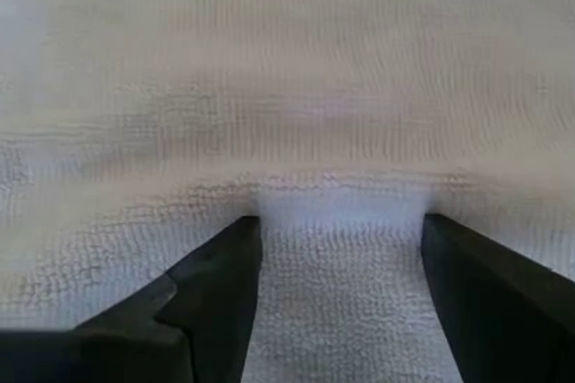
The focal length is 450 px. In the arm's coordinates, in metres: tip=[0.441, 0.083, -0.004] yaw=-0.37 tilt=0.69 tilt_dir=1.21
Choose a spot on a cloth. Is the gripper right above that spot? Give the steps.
Cloth: at (152, 75)
Where the gripper would land: (342, 242)
Offset right in the image: about -0.048 m
Offset up in the image: about 0.041 m
Image right, in the arm's axes = (cos(yaw), sin(yaw)) = (cos(-0.37), sin(-0.37)) = (0.932, -0.362)
Image up, in the arm's axes = (-sin(yaw), cos(yaw)) = (0.362, 0.932)
Move = offset right * image right + offset up * image up = -0.048 * (0.932, -0.362) + 0.041 * (0.362, 0.932) = (-0.030, 0.056) m
Goal = tip + move = (0.441, 0.083) + (-0.030, 0.056) = (0.411, 0.139) m
Length of the move = sqrt((-0.030)^2 + 0.056^2) = 0.064 m
Lined up (within 0.02 m)? 0.064 >= 0.02, so no
